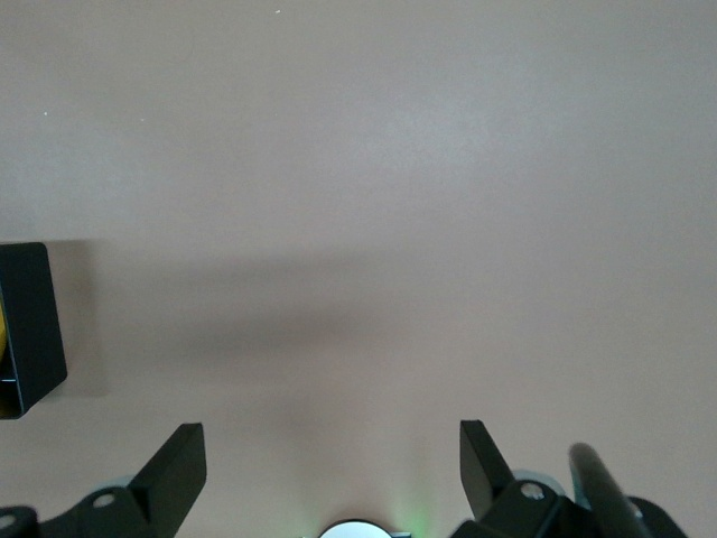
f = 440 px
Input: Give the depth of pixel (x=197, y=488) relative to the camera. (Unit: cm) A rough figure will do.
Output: Roughly 14 centimeters.
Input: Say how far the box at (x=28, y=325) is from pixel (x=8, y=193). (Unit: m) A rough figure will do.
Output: Around 0.20 meters.
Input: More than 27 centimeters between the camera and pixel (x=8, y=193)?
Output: yep
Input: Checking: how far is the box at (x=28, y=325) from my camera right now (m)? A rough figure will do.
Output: The camera is 0.58 meters from the box at (x=28, y=325).
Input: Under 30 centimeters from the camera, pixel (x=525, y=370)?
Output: nope
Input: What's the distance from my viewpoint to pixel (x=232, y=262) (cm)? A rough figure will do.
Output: Roughly 64 centimeters from the viewpoint.
